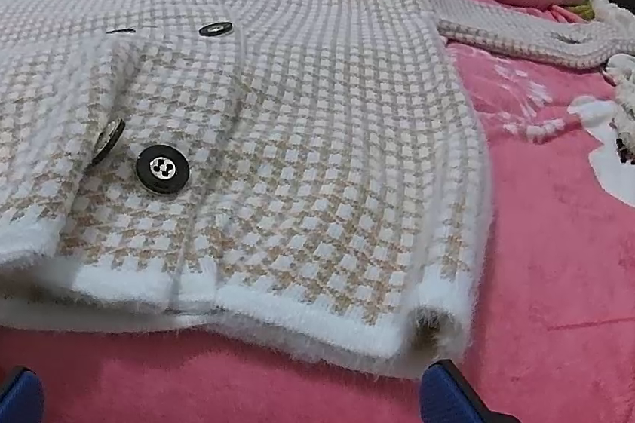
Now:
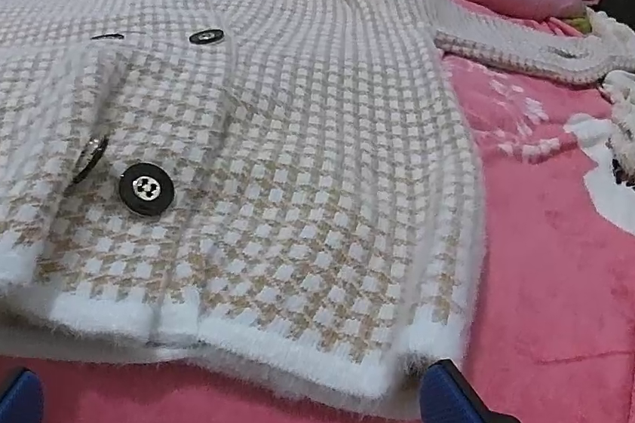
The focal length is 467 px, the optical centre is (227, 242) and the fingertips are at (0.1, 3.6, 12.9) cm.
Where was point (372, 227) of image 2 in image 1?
[380, 200]
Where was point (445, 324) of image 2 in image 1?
[453, 280]
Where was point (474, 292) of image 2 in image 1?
[482, 254]
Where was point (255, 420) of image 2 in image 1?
[272, 384]
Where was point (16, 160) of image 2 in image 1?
[36, 144]
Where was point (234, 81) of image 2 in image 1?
[244, 69]
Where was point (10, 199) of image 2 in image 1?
[34, 176]
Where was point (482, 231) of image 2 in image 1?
[488, 201]
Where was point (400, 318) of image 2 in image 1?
[410, 281]
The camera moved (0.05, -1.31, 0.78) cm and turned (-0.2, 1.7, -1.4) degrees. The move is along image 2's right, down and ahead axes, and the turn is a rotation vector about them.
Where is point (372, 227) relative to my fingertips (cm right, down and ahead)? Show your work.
Same point in image 1: (380, 200)
Lens distortion: small
Without the rotation = (380, 200) rotated by (0.2, -1.7, 1.4) degrees = (366, 202)
Parallax in y = 202 − 227 = -25 px
Pixels from centre = 202 − 242 = -40 px
Depth = (focal length × move down − pixels from centre × move ahead) ÷ parallax = (467 × (-1.31) − (-40) × 0.78) ÷ (-25) = (-611.77 − (-31.2)) ÷ (-25) = -580.57 ÷ (-25) = 23.2 cm
Right of the camera ≈ 7.4 cm
Down from the camera ≈ -0.8 cm
Offset = (right, down, depth) − fingertips = (7.4, -0.8, 23.2) − (0.1, 3.6, 12.9) = (7.3, -4.4, 10.3) cm
Would the fingertips close on that exact spot? no
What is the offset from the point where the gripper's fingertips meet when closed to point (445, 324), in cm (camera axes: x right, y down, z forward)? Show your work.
Same point in image 1: (453, 280)
Lens distortion: too large to triangulate
Depth ≈ 15.0 cm
Right of the camera ≈ 7.7 cm
Down from the camera ≈ 2.9 cm
Offset = (right, down, depth) − fingertips = (7.7, 2.9, 15.0) − (0.1, 3.6, 12.9) = (7.6, -0.7, 2.1) cm
Would the fingertips close on that exact spot? no
